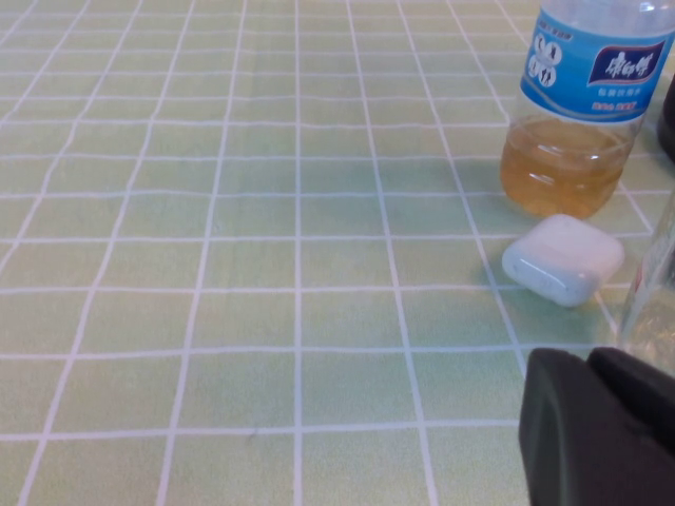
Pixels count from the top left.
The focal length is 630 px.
| depth reading for the spot at <593, 130> | 12.3 inches |
| the spot at <569, 220> → the spot at <178, 42> length | 13.9 inches |
| excess range of the spot at <314, 195> relative to the spot at <192, 383> | 4.1 inches |
| the spot at <266, 40> distance to camera | 20.9 inches |
| the spot at <192, 383> distance from the spot at <314, 195> | 5.7 inches |
| distance the spot at <593, 130> to the spot at <266, 40> | 12.1 inches |
| lens-to-spot at <178, 42> distance | 20.5 inches |
| the spot at <594, 337> camera depth | 11.4 inches |
